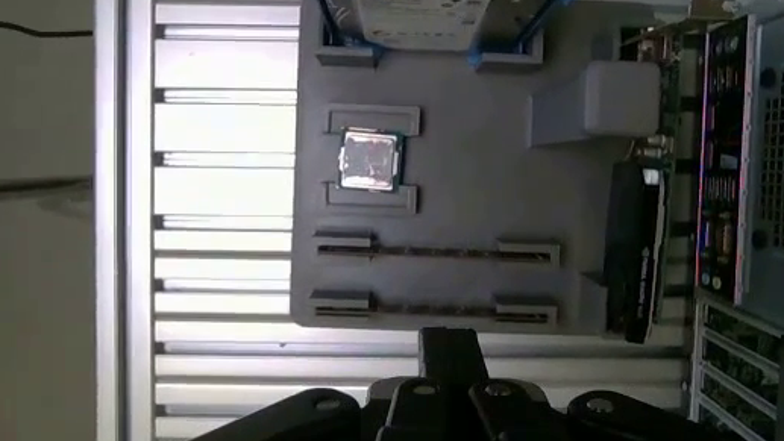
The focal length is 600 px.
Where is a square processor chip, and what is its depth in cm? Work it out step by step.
Pixel: (369, 162)
Edge pixels: (340, 158), (401, 162)
Size in pixels = √((401 - 340)² + (162 - 158)²) = 61 px
Actual size ≈ 3.6 cm
Distance from the camera = focal length × actual size / size in pixels = 600 × 3.6 / 61 = 35.4 cm
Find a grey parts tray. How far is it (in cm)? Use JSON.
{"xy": [487, 234], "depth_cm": 36.7}
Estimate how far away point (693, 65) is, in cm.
37.3
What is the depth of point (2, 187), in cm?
54.5
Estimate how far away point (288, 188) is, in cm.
37.2
